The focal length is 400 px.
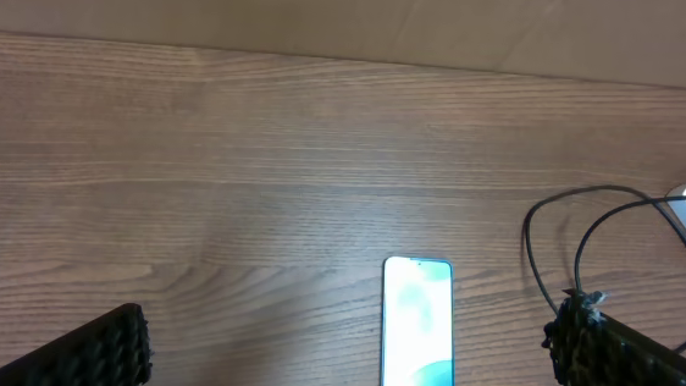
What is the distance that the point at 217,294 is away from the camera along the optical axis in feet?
1.318

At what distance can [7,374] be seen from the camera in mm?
60

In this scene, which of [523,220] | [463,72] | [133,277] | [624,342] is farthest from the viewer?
[463,72]

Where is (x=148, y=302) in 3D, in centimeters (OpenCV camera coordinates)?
(-19.2, 10.8, 39.0)

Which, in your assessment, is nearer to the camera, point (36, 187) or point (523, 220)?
point (36, 187)

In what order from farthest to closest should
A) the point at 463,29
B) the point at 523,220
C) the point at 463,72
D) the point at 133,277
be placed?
the point at 463,72
the point at 523,220
the point at 463,29
the point at 133,277

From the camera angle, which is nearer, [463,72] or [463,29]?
[463,29]

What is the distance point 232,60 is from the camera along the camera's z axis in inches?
18.44

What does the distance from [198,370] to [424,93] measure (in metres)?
0.399

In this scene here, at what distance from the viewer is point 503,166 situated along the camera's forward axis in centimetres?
48.8

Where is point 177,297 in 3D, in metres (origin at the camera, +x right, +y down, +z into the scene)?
(-0.165, 0.104, 0.395)

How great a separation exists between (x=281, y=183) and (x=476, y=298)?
0.251 meters

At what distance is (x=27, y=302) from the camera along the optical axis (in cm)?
37.3

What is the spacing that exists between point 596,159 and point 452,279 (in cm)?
26.1

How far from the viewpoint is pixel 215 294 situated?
15.80 inches

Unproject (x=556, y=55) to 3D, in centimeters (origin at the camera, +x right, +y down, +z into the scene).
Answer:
(26.5, -17.1, 49.0)

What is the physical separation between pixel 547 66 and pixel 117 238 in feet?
1.803

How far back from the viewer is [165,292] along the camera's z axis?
1.294 ft

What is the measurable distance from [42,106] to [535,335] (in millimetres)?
595

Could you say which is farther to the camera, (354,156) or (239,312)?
(354,156)

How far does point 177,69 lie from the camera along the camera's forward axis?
45.5 cm

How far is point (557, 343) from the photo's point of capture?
95mm

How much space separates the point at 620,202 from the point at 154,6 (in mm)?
592
